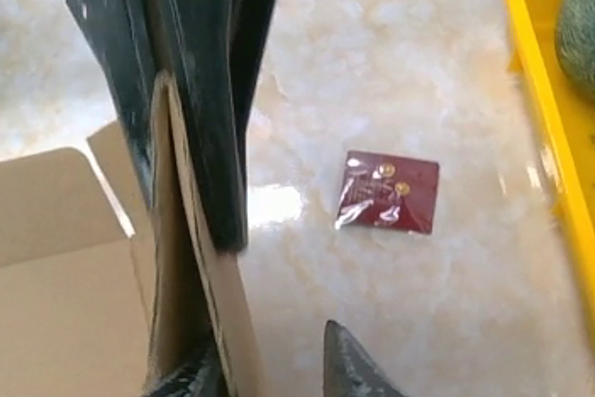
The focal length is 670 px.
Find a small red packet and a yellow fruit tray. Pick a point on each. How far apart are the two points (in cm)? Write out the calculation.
Small red packet: at (390, 192), depth ≈ 49.6 cm
Yellow fruit tray: at (580, 240), depth ≈ 41.1 cm
Difference in the image plane ≈ 11.3 cm
Depth difference = 49.6 − 41.1 = 8.5 cm
Straight-line distance = √(difference in the image plane² + depth difference²) = √(11.3² + 8.5²) = 14.1 cm
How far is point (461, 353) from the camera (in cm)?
45.4
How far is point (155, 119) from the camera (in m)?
0.116
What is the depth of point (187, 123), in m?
0.119
